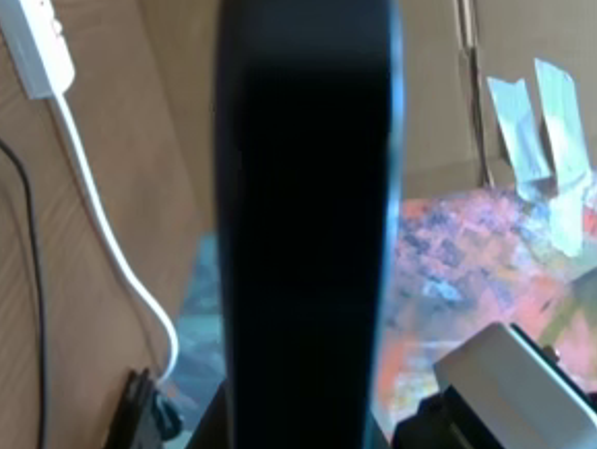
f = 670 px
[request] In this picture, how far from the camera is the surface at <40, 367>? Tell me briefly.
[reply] 0.505 m or so.
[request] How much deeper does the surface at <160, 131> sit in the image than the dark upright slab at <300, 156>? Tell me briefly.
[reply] Approximately 0.852 m.
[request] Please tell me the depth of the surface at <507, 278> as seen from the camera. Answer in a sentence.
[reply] The surface at <507, 278> sits about 1.114 m away.
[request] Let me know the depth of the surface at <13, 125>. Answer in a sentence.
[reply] It's about 0.515 m away.
